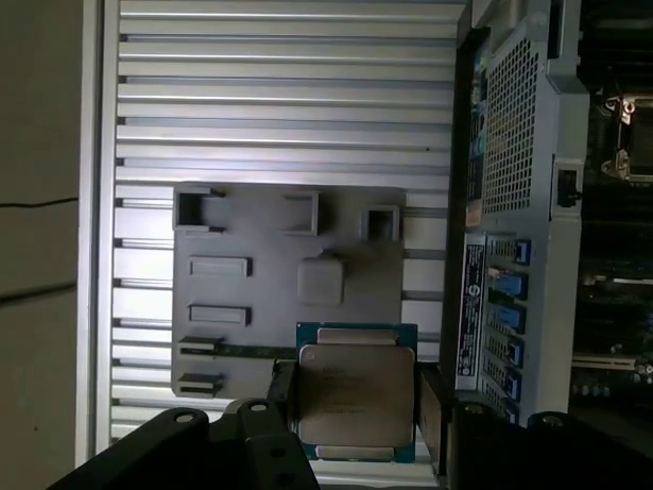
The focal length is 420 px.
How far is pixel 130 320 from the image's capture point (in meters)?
0.41

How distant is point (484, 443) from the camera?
0.10 meters

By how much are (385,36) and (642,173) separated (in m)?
0.26

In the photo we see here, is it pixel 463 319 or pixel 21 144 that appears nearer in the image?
pixel 463 319

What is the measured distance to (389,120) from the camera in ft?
1.30

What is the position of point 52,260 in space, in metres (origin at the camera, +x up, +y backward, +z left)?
(-0.048, -1.249, 0.827)

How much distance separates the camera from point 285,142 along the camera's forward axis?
1.315ft

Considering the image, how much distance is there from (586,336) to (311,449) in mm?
321

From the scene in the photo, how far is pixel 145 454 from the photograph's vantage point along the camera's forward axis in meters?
0.09

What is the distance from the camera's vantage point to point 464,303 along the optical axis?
14.82 inches

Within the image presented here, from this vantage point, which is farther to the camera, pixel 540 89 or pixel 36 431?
pixel 36 431

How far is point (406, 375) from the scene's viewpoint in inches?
6.07

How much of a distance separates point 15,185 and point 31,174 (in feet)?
0.19

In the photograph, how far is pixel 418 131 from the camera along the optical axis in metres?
0.40

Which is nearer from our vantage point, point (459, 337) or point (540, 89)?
point (540, 89)

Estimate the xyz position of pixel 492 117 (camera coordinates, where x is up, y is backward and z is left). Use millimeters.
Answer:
(98, -322, -127)

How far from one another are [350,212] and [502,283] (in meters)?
0.17

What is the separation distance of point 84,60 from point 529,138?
0.41 meters

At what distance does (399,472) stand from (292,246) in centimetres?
24.1

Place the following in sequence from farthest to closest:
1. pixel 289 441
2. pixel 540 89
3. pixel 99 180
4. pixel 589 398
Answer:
pixel 99 180
pixel 589 398
pixel 540 89
pixel 289 441

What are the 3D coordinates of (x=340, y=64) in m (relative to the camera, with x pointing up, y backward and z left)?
(0.170, -0.397, -0.013)

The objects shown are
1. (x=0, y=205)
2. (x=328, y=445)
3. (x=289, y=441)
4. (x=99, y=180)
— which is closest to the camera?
(x=289, y=441)

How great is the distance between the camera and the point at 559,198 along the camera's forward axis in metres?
0.22
